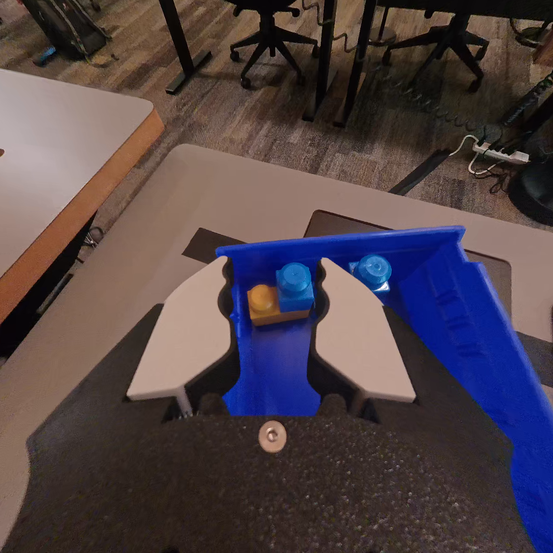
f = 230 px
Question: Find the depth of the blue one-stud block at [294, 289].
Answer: Relative to the camera, the blue one-stud block at [294, 289] sits at a depth of 19.0 centimeters.

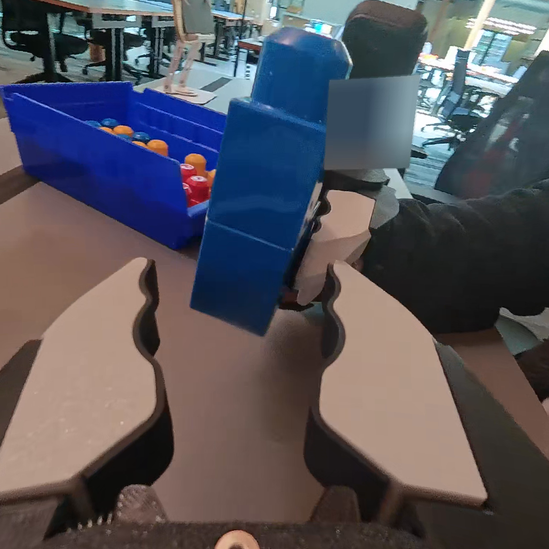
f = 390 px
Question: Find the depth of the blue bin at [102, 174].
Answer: Relative to the camera, the blue bin at [102, 174] sits at a depth of 41.4 centimeters.

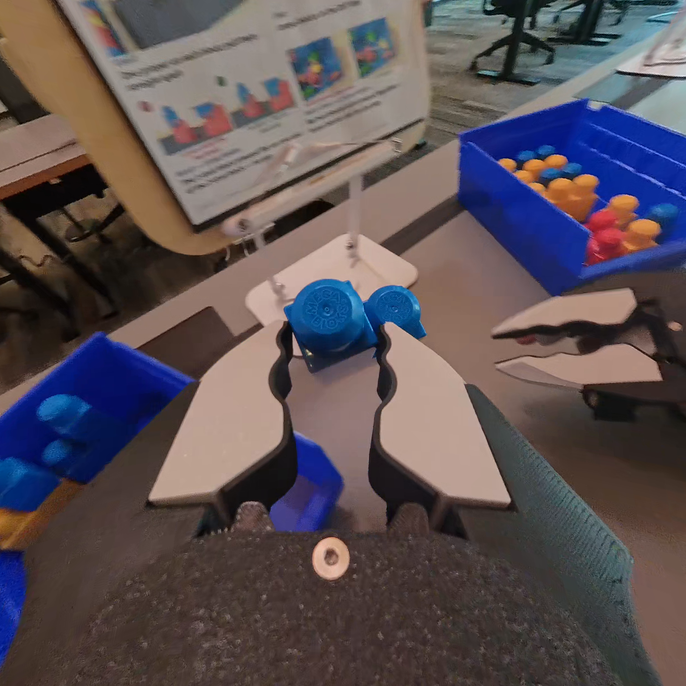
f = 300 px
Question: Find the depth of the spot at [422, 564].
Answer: Relative to the camera, the spot at [422, 564] sits at a depth of 4.8 centimeters.

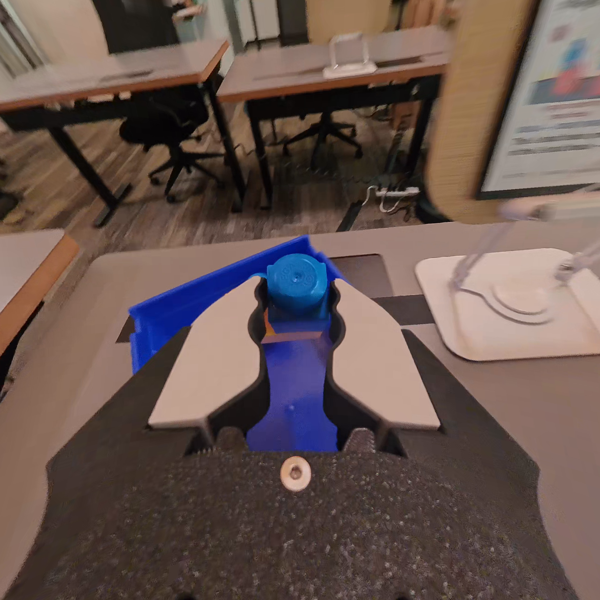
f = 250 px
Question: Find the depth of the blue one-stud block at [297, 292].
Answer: Relative to the camera, the blue one-stud block at [297, 292] sits at a depth of 10.8 centimeters.

